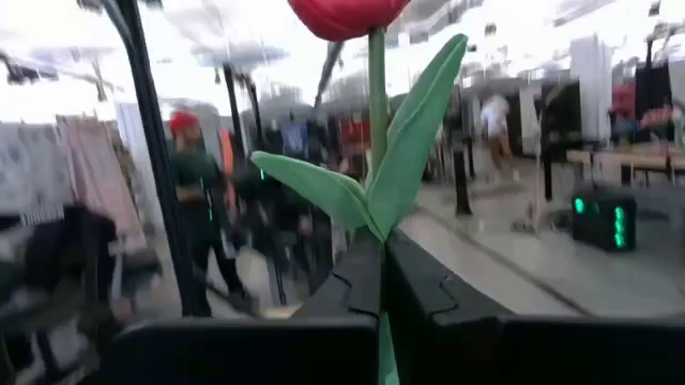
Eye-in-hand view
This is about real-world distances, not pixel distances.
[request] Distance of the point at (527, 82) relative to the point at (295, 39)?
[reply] About 9.8 feet.
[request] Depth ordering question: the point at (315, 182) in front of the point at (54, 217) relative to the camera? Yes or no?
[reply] Yes.
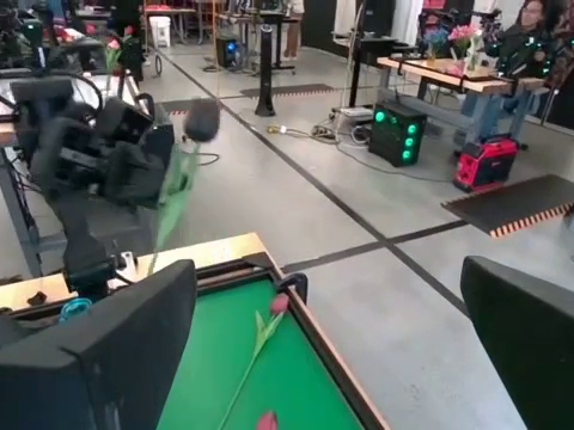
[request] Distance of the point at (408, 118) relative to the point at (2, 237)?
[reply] About 10.2 feet.
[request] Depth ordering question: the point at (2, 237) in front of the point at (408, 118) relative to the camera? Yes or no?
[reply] Yes.
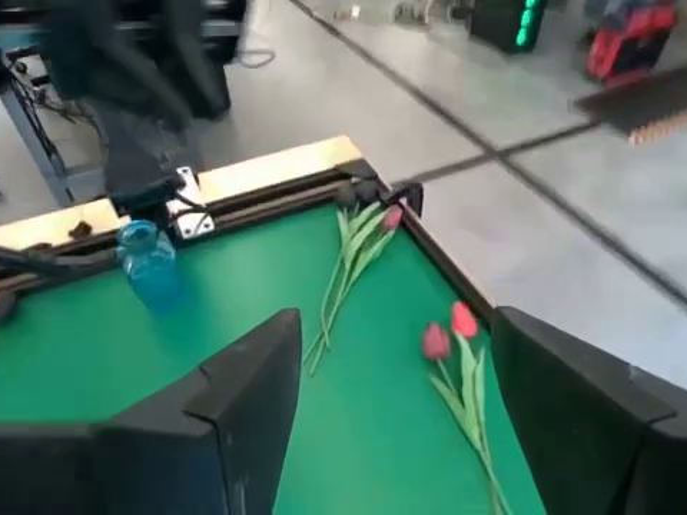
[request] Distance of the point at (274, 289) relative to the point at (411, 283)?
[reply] About 0.6 feet.
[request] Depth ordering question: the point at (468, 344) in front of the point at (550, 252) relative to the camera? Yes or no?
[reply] Yes.
